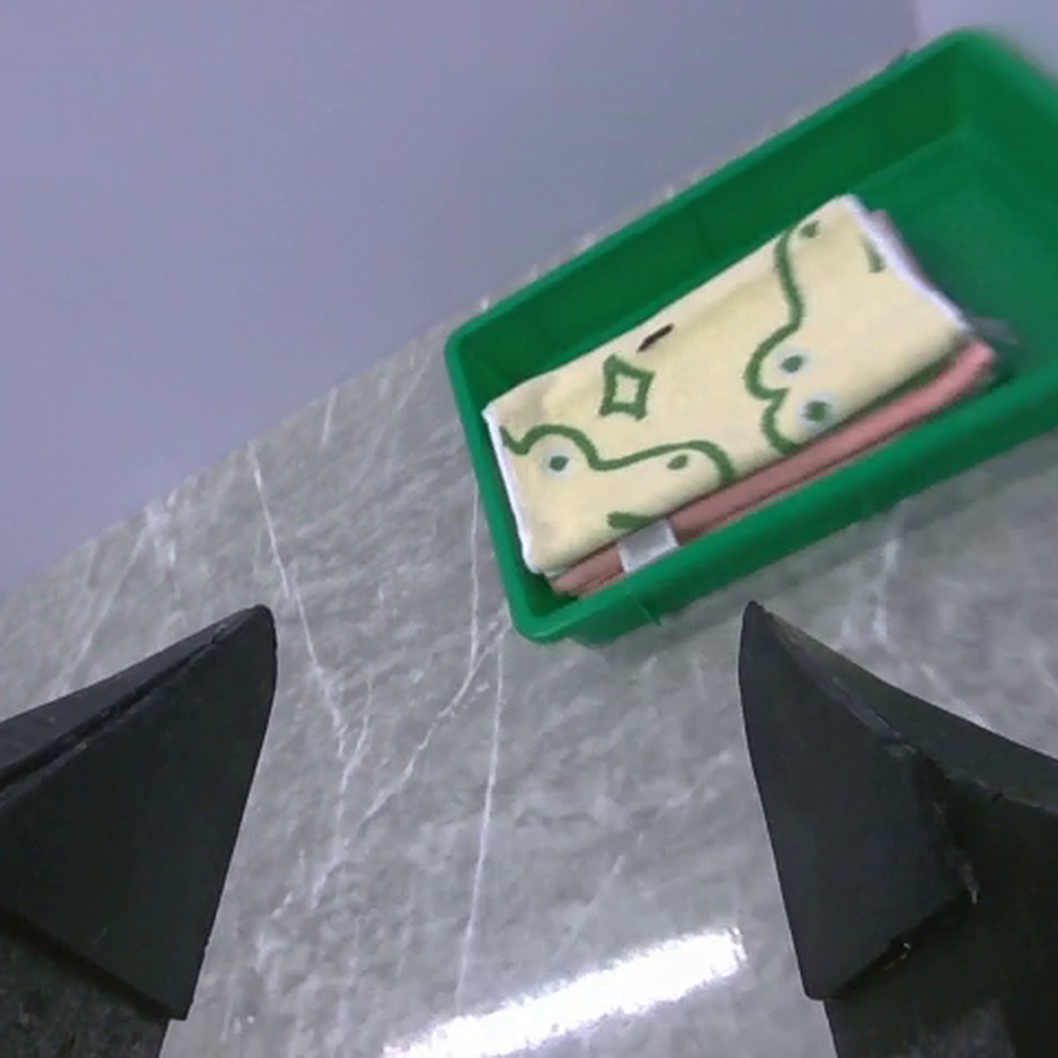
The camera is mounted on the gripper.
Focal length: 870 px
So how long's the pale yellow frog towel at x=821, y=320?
Approx. 24.1 cm.
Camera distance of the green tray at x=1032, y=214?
Approx. 48.5 cm.
